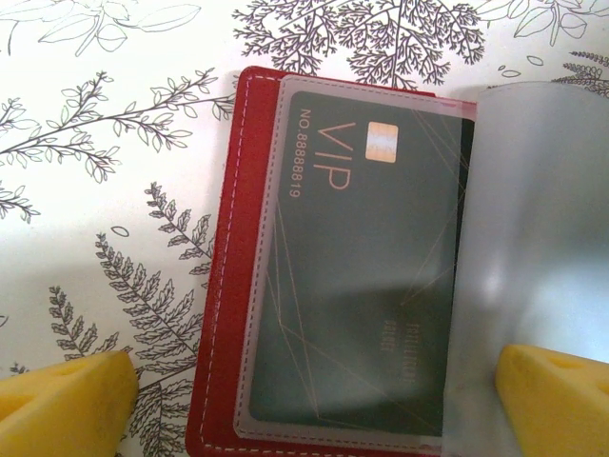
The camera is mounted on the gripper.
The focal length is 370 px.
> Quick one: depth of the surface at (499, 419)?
About 9 centimetres from the camera.
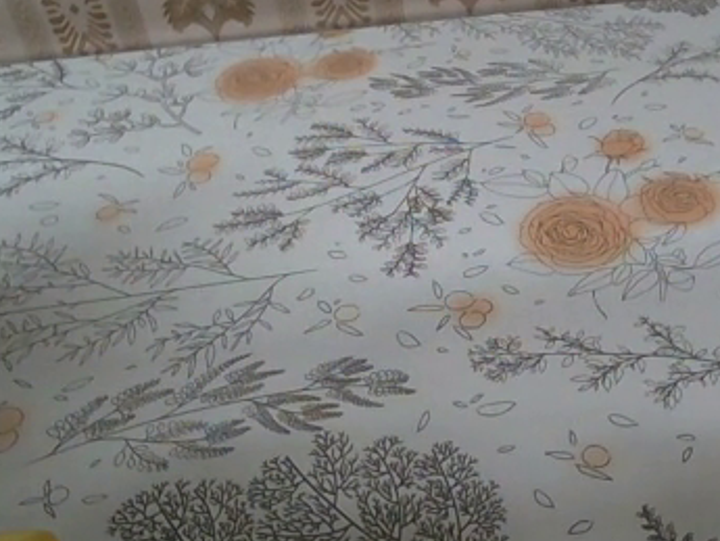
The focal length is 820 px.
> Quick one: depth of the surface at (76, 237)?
About 32 centimetres from the camera.
